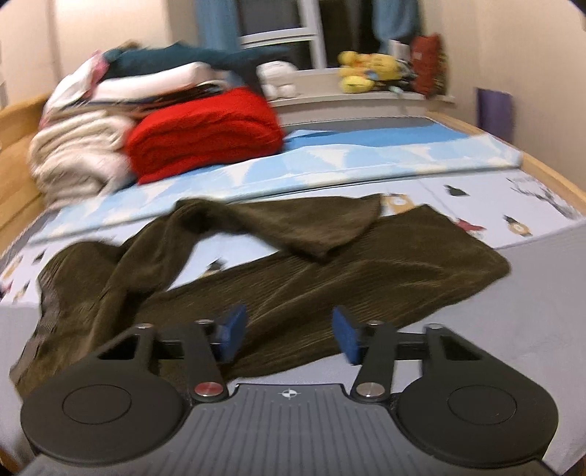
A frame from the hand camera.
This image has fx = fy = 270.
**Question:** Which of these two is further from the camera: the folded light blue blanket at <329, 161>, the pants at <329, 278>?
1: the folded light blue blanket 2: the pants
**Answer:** 1

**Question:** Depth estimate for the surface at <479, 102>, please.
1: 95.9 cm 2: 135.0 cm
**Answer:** 1

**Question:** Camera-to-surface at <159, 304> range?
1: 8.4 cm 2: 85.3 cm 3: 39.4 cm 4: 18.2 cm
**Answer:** 3

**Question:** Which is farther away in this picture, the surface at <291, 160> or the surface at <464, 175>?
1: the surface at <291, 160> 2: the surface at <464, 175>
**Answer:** 1

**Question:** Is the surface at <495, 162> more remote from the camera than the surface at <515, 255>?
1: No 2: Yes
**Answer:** 2

